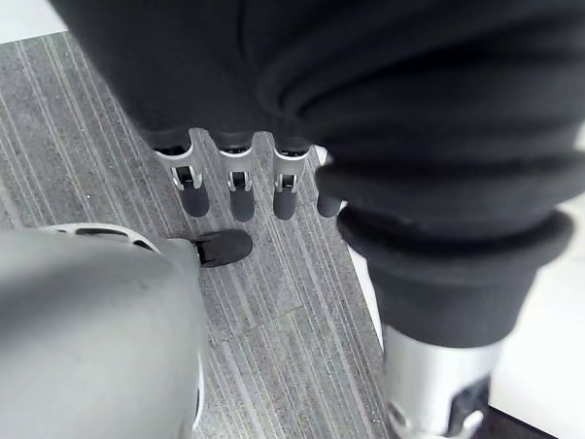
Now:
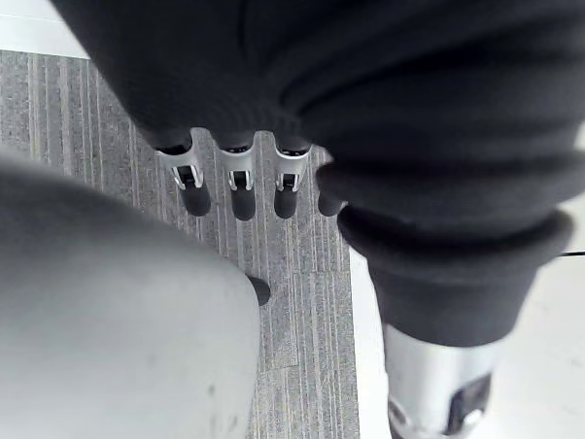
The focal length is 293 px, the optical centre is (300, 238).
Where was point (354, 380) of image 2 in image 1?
[365, 305]
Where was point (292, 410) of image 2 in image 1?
[310, 349]
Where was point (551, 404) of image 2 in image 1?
[561, 265]
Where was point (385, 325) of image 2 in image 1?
on the gripper
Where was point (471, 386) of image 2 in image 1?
on the gripper
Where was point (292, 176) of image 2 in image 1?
on the gripper
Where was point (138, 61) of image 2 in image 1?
on the gripper
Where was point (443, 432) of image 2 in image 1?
on the gripper
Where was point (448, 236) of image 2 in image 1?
on the gripper
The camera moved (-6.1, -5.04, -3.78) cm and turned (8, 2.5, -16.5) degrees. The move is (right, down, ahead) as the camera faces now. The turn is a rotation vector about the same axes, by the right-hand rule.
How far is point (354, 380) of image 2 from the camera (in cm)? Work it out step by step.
Same point in image 1: (365, 305)
Lens distortion: small
Without the rotation = (365, 305) rotated by (-8, -2.5, 16.5) degrees = (326, 363)
Shift in x = 326 − 354 = -28 px
Pixels from centre = 326 − 300 = 26 px
Depth = (focal length × move right − pixels from centre × move ahead) / shift = (293 × (-6.1) − 26 × (-3.78)) / (-28) = (-1787.3 − (-98.28)) / (-28) = -1689.02 / (-28) = 60.3 cm
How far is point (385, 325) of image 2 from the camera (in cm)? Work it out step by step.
Same point in image 1: it moves with the camera, so can't triangulate
Estimated depth ≈ 6.8 cm
